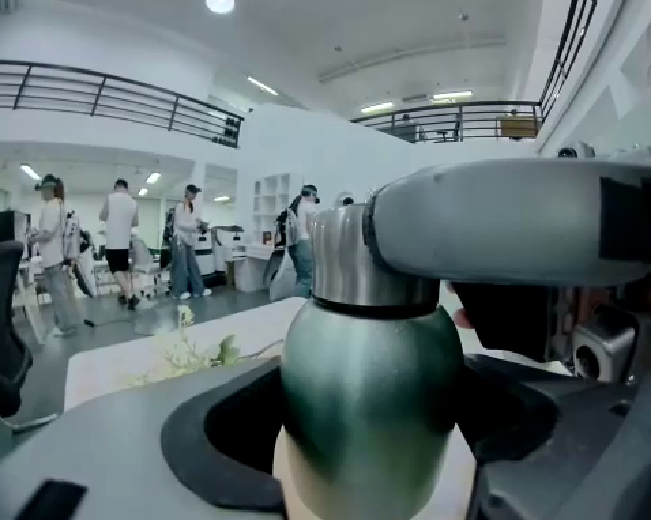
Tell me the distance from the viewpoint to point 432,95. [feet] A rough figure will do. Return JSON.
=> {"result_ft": 16}
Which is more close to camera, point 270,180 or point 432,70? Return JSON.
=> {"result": "point 270,180"}
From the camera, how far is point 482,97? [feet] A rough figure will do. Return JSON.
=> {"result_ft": 15}
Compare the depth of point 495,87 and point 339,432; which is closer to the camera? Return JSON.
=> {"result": "point 339,432"}
